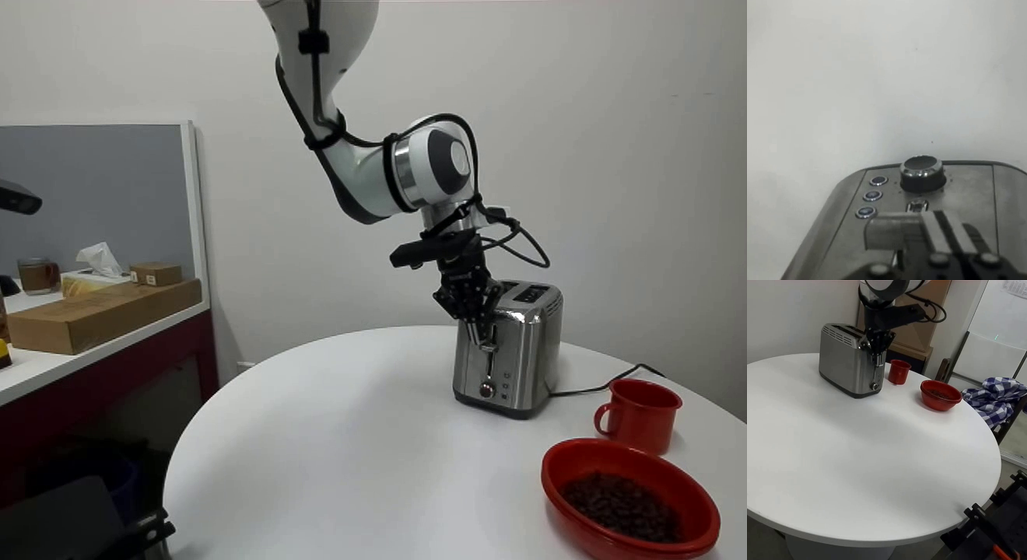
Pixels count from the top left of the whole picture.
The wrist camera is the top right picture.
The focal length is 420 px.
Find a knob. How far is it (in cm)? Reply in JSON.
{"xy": [922, 174], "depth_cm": 24.4}
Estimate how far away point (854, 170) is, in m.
0.321
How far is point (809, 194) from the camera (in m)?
0.341
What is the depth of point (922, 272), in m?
0.124
